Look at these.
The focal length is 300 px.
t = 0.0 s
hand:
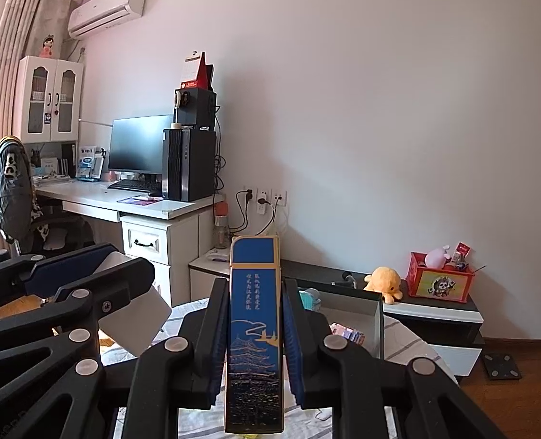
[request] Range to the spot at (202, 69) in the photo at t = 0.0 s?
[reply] 4.6 feet
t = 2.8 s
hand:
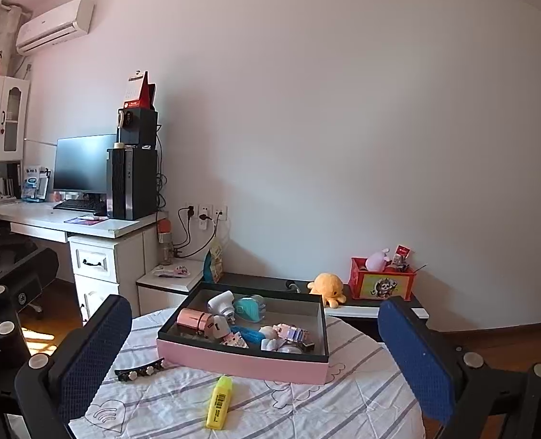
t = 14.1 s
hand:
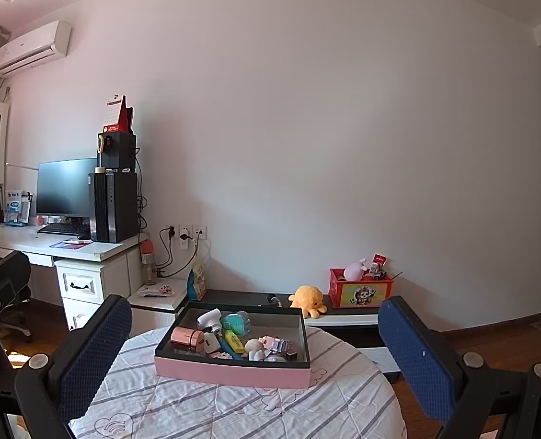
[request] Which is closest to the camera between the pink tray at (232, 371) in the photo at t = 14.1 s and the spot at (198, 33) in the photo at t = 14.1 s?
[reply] The pink tray at (232, 371) in the photo at t = 14.1 s
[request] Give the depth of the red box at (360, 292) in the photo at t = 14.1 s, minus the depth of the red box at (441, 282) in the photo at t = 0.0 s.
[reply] 0.8 feet
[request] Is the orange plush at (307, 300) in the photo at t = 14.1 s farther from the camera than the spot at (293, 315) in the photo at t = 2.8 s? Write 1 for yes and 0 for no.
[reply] 1
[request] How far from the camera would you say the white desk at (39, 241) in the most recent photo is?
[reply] 4.2 feet
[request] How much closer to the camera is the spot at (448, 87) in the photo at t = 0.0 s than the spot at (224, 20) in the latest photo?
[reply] 1.0 feet
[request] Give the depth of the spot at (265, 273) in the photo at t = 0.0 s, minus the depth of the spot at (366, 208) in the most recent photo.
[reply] -5.1 feet
